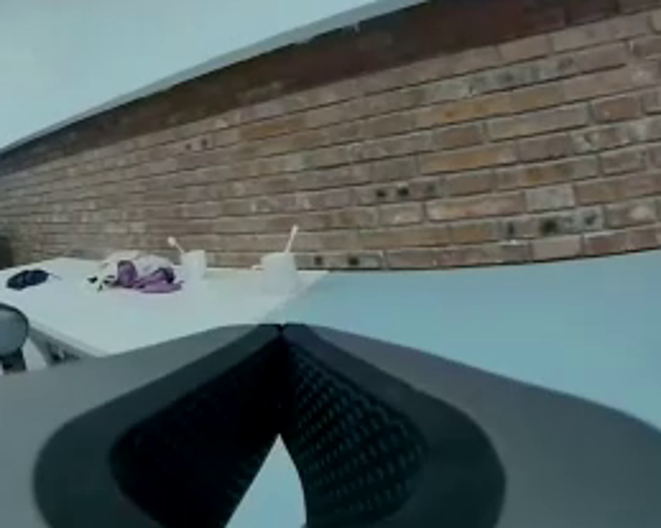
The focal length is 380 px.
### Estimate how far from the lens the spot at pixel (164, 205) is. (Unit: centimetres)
approximately 135.0 cm

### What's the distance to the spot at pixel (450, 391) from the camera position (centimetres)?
approximately 8.7 cm

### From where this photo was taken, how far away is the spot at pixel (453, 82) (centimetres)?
approximately 82.8 cm

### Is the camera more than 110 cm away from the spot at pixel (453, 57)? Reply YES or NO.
NO

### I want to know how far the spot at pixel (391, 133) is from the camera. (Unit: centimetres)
approximately 92.8 cm

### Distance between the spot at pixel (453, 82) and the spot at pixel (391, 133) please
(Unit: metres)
approximately 0.196 m

